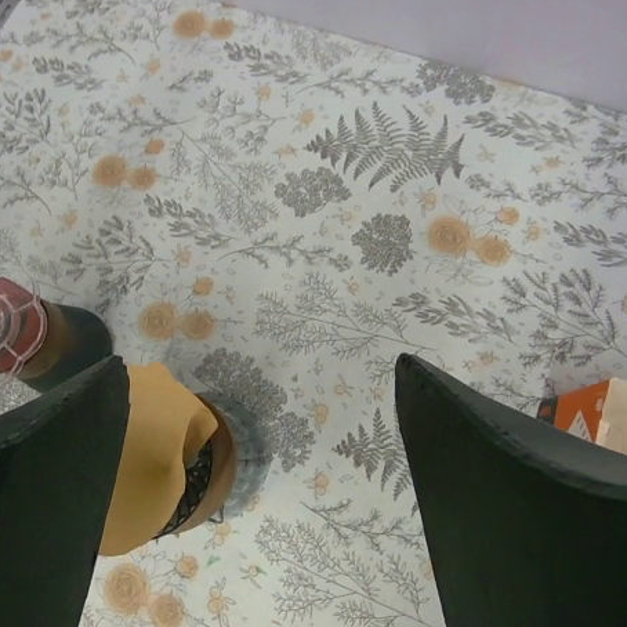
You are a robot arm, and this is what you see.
Prompt: How far must you still advance to be level with the brown paper coffee filter at (169, 420)?
1) 91 millimetres
2) 64 millimetres
3) 45 millimetres
Response: 2) 64 millimetres

Prompt: Work out how far left or right the brown paper coffee filter at (169, 420) is from the claw.
1) 52 millimetres to the left
2) 52 millimetres to the right
Response: 1) 52 millimetres to the left

